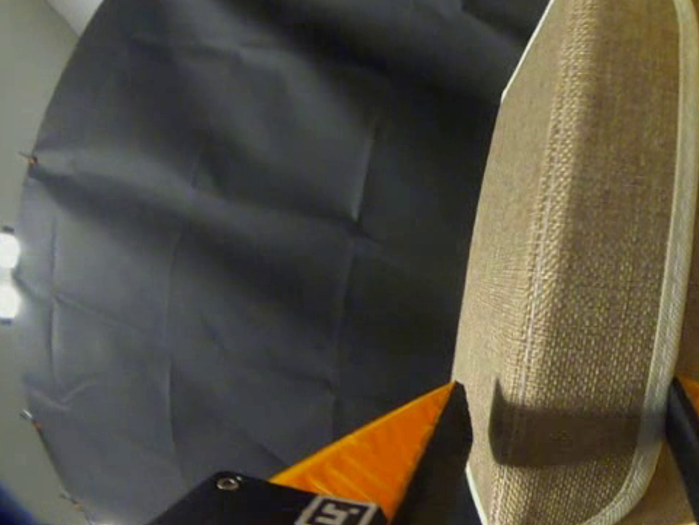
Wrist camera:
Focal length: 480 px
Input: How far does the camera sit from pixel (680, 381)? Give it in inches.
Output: Around 4.8 inches.
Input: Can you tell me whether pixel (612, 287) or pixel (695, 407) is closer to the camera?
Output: It's pixel (695, 407).
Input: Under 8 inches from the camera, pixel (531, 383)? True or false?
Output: true
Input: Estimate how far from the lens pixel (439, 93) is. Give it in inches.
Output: 34.9 inches or so.
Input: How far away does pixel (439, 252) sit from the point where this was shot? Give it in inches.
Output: I'd estimate 34.6 inches.
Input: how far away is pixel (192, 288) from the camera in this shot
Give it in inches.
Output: It's 39.1 inches away.
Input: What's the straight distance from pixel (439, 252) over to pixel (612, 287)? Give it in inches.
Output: Approximately 29.8 inches.
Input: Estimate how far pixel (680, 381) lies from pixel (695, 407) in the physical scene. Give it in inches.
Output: About 0.8 inches, straight-line.
